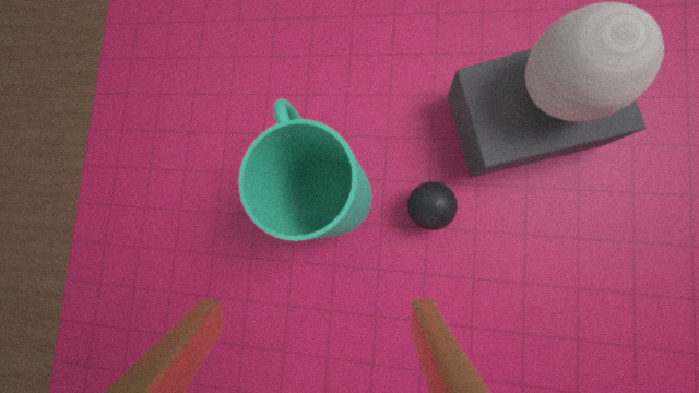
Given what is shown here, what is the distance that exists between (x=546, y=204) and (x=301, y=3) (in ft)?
1.05

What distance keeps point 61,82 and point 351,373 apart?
1653 mm

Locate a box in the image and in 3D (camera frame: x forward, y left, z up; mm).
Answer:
(516, 121), at (241, -128, 58)

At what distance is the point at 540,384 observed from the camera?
26.5 centimetres

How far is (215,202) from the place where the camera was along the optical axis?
0.33m

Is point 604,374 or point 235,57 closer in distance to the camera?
point 604,374

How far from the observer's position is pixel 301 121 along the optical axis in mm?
203

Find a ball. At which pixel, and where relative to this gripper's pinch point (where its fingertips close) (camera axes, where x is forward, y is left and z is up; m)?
(431, 205), offset (0.160, -0.076, 0.027)

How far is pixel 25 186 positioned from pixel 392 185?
1632mm

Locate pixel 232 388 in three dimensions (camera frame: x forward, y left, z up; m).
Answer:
(0.305, 0.115, -0.187)

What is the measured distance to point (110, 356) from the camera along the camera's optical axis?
328 millimetres

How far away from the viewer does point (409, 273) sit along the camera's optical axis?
29.1 centimetres

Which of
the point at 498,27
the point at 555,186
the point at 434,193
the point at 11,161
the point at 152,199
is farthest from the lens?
the point at 11,161

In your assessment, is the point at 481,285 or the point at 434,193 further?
the point at 481,285

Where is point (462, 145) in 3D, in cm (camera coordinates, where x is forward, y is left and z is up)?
(29.0, -10.5, 4.7)

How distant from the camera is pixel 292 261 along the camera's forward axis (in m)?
0.31

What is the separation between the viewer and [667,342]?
0.26 metres

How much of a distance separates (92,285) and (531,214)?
1.493 feet

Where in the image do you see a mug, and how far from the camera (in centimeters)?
(303, 180), 31.2 centimeters

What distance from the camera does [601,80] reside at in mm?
177
